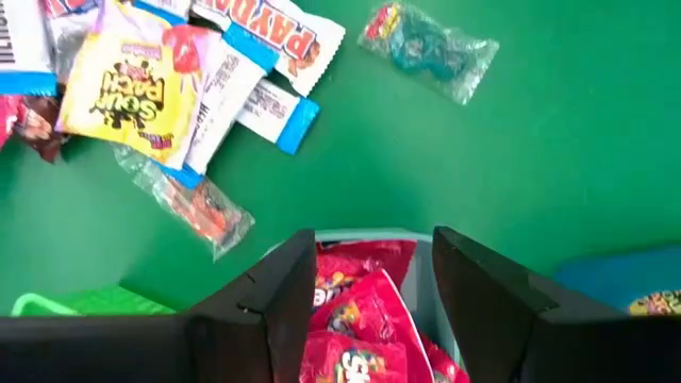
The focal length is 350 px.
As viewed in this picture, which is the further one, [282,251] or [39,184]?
[39,184]

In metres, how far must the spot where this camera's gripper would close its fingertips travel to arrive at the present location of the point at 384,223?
0.105

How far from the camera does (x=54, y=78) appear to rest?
196mm

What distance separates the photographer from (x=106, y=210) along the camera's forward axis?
0.728 ft

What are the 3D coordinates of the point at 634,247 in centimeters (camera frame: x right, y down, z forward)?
(17.7, 3.4, 20.6)

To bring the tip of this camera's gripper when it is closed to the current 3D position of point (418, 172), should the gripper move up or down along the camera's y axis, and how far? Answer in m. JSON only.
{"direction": "up", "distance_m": 0.029}

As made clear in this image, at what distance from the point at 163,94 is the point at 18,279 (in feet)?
0.552

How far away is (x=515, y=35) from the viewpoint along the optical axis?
200mm

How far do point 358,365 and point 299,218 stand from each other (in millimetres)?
89

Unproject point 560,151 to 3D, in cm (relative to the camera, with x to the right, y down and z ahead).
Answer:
(13.1, -2.3, 20.4)

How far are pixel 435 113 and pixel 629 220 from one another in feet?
0.436

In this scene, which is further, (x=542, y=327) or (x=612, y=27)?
(x=612, y=27)

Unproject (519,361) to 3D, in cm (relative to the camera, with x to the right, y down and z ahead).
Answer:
(3.4, 3.2, 6.4)

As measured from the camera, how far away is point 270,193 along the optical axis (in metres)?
0.215

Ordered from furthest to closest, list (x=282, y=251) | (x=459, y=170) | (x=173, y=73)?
1. (x=459, y=170)
2. (x=173, y=73)
3. (x=282, y=251)

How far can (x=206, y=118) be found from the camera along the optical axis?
7.76 inches

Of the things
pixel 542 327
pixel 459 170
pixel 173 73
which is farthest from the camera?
pixel 459 170

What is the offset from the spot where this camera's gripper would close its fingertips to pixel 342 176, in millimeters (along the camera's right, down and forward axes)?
(-9, -27, 103)

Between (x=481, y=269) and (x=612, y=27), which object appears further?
(x=612, y=27)

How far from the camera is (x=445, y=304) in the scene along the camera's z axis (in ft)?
0.318

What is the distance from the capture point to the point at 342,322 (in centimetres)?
19.1

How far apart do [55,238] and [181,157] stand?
0.112m

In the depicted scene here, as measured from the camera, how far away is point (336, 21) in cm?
20.4

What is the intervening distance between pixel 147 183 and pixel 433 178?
17.7 centimetres

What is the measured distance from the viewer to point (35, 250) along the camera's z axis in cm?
22.7

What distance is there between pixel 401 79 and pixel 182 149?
0.134 m

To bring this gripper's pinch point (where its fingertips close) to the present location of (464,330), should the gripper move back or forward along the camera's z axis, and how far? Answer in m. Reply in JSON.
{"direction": "back", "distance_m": 0.023}
